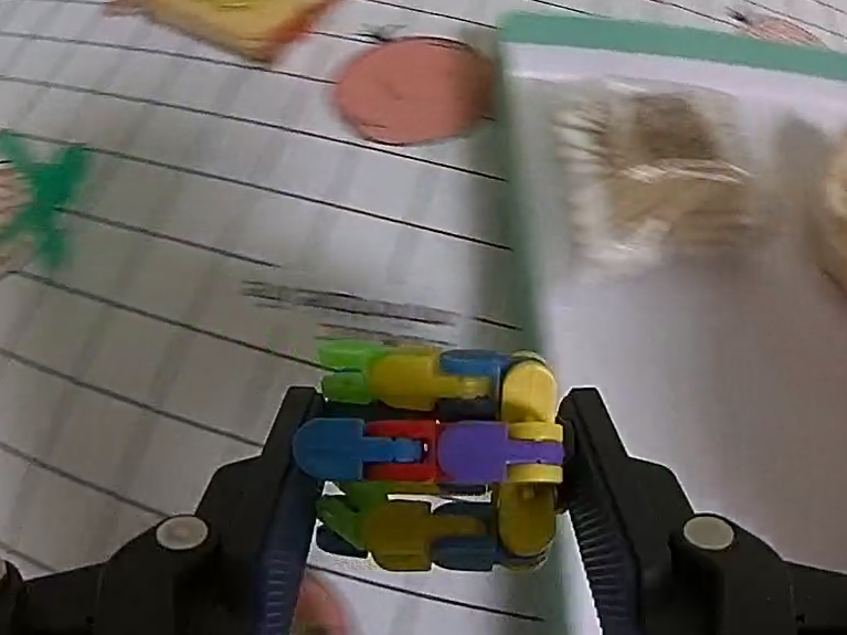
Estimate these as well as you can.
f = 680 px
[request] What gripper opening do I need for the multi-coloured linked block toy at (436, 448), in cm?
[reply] Something like 3.9 centimeters.
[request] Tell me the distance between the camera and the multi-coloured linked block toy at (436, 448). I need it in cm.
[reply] About 9.4 centimeters.
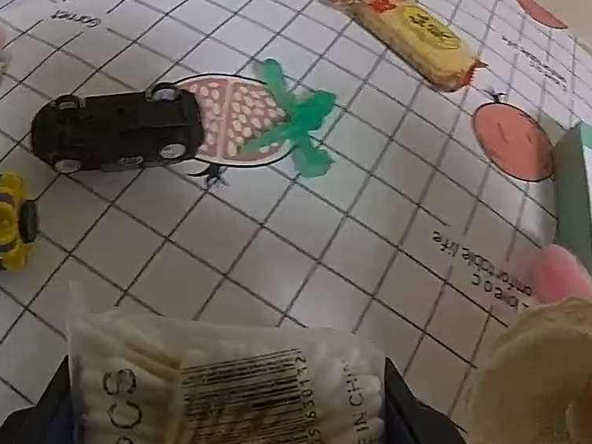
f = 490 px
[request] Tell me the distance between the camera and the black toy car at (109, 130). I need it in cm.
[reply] About 19.6 centimeters.
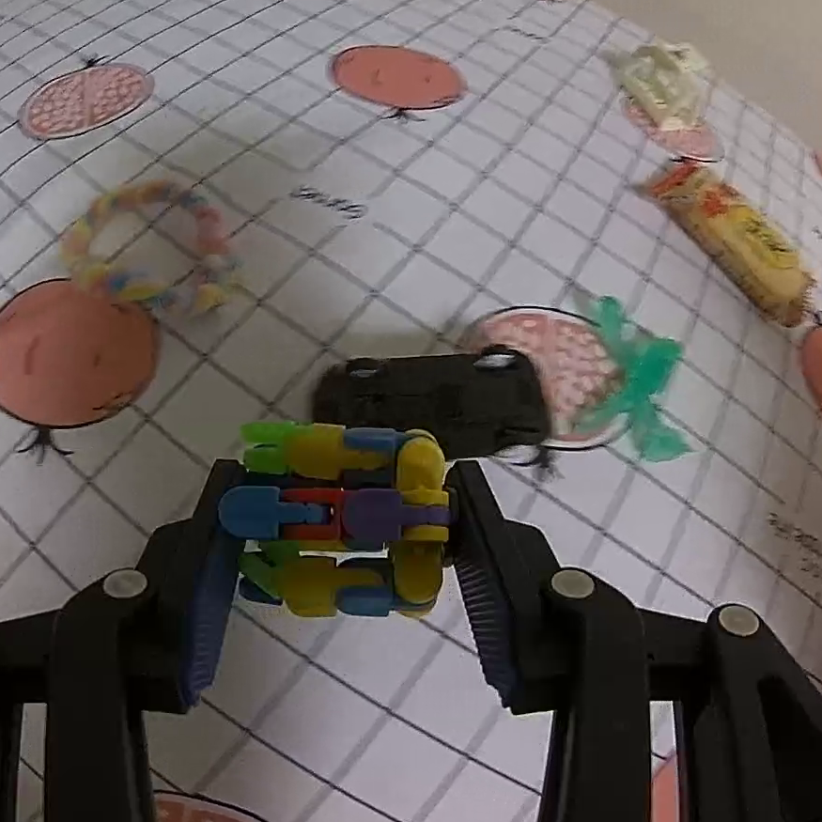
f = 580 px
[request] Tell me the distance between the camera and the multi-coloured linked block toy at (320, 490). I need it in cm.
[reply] About 9.5 centimeters.
